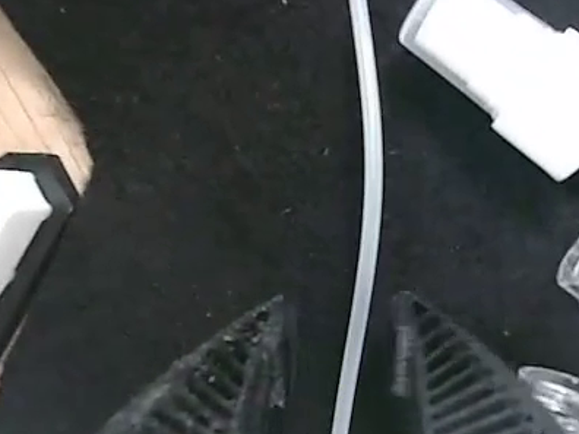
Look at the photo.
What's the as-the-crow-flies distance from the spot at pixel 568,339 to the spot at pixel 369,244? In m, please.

0.045 m

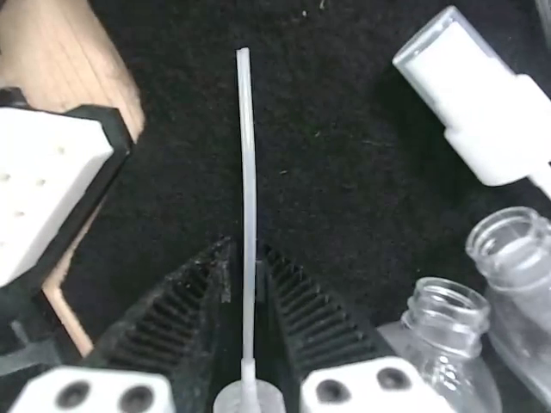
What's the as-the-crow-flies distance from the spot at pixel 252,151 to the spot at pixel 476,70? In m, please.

0.060 m

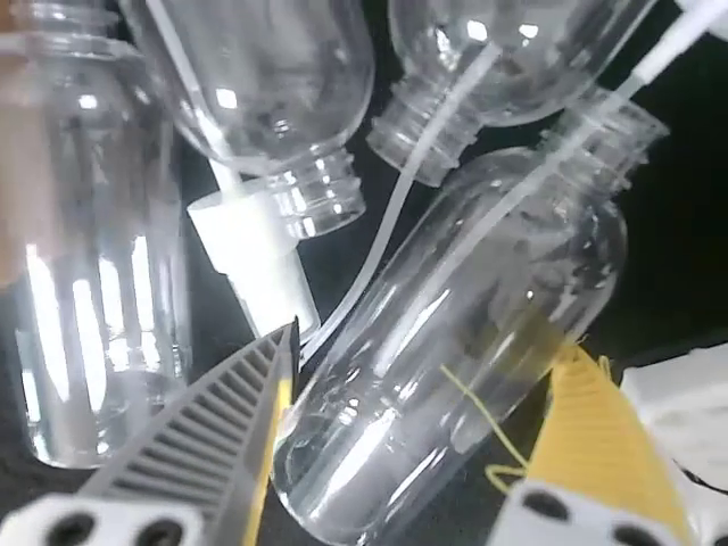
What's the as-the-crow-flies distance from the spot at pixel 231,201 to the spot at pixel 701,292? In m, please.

0.118 m

